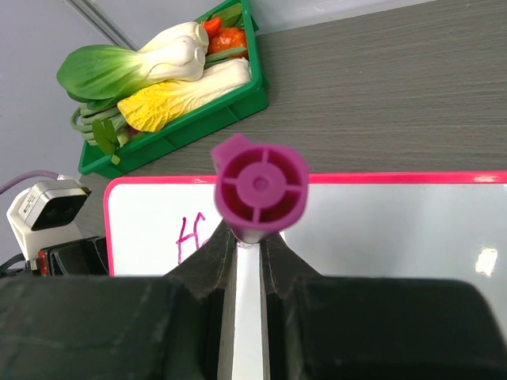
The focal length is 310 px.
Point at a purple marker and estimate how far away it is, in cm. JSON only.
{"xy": [261, 190], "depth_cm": 5.5}
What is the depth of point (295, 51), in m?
0.495
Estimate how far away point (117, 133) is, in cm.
52.2
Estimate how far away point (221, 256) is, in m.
0.096
